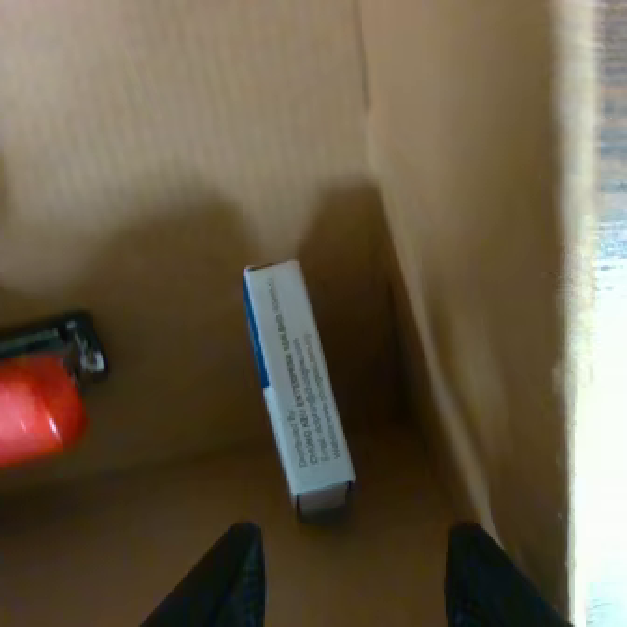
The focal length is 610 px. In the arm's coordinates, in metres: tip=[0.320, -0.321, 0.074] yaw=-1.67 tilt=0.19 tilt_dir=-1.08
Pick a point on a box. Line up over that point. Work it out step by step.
Box: at (284, 338)
Where the gripper would land: (335, 458)
Gap right in the picture ≈ -0.009 m
Gap up in the picture ≈ 0.018 m
Picture right, in the arm's axes = (cos(yaw), sin(yaw)) = (cos(-1.67), sin(-1.67)) = (-0.099, -0.995)
Picture up, in the arm's axes = (-sin(yaw), cos(yaw)) = (0.995, -0.099)
Move = gap right * picture right + gap up * picture up = -0.009 * (-0.099, -0.995) + 0.018 * (0.995, -0.099) = (0.019, 0.007) m
Target = tip + move = (0.320, -0.321) + (0.019, 0.007) = (0.339, -0.314) m
Distance to move = sqrt(0.019^2 + 0.007^2) = 0.02025 m
Lined up already (within 0.02 m)? 0.02025 >= 0.02, so no
